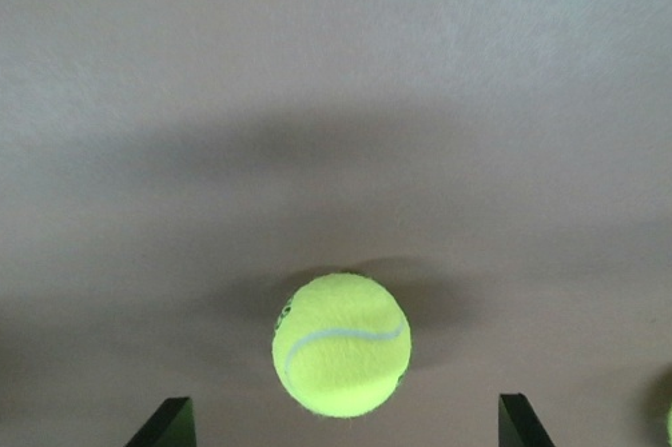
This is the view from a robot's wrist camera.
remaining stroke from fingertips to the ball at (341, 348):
7 cm
